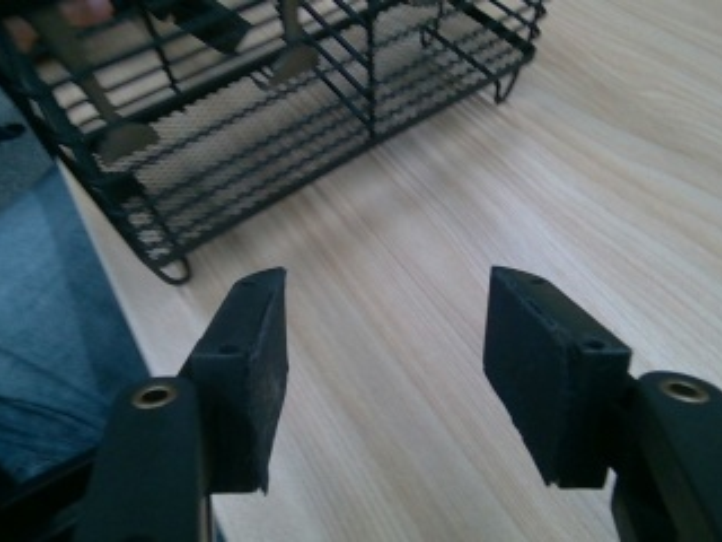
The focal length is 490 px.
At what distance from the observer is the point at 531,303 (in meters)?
0.086

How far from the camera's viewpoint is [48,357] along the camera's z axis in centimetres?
27.8

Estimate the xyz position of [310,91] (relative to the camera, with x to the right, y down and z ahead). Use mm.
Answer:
(-28, -98, 268)

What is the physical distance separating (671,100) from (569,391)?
244 mm

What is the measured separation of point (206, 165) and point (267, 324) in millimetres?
185

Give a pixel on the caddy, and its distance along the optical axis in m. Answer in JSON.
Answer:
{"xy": [298, 102], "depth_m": 0.264}

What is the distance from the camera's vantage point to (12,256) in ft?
0.991

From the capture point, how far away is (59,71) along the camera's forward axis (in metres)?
0.289

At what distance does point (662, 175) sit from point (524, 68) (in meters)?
0.093

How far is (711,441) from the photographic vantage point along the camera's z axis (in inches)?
2.31

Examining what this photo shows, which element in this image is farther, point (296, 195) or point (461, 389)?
point (296, 195)

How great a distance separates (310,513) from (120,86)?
0.816 ft

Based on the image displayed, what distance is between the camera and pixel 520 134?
246 mm

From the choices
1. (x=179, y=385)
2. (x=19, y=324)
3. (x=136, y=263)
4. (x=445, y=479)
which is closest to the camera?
(x=179, y=385)

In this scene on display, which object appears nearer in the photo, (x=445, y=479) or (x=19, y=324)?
(x=445, y=479)

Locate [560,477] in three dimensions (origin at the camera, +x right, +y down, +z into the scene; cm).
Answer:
(3.1, 3.2, 7.7)

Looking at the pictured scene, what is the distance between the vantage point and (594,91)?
10.21 inches

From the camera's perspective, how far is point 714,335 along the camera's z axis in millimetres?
188
